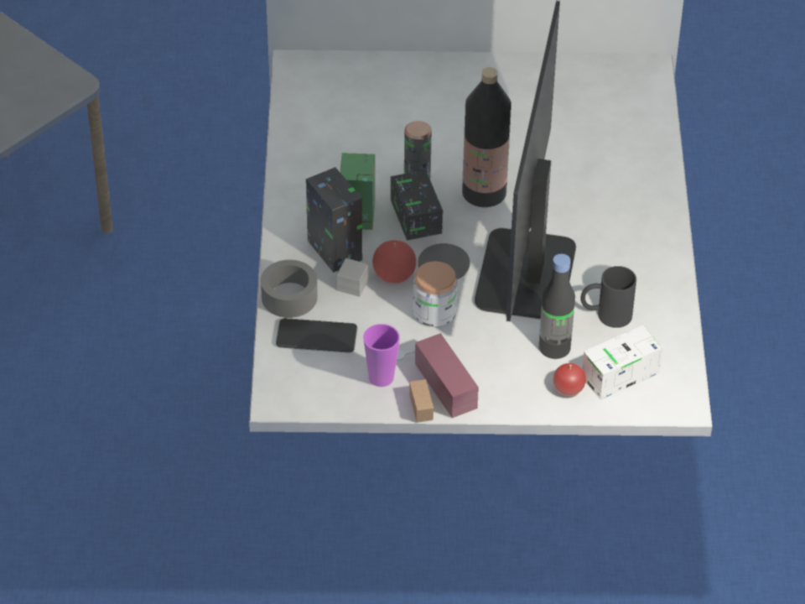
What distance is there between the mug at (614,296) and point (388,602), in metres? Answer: 0.98
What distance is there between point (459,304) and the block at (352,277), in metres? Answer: 0.21
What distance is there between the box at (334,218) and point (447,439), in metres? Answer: 1.01
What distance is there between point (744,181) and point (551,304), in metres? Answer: 1.71
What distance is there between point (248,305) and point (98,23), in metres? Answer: 1.10
